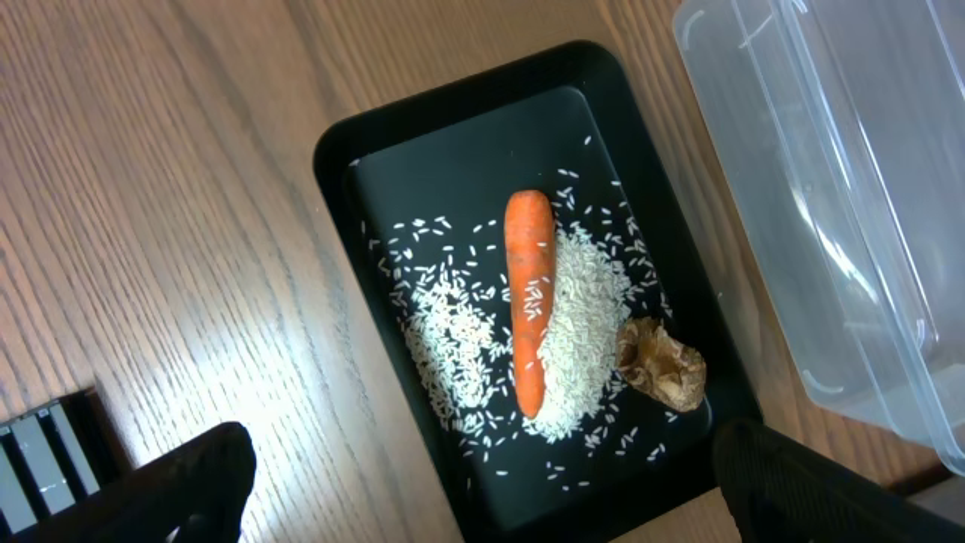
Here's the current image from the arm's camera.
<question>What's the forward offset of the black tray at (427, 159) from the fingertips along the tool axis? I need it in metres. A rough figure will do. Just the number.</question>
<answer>0.24</answer>
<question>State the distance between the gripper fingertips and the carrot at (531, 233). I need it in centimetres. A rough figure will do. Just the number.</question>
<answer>20</answer>
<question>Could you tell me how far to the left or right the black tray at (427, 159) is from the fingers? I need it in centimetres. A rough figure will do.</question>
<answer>4 to the left</answer>
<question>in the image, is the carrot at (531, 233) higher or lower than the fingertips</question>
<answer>higher</answer>
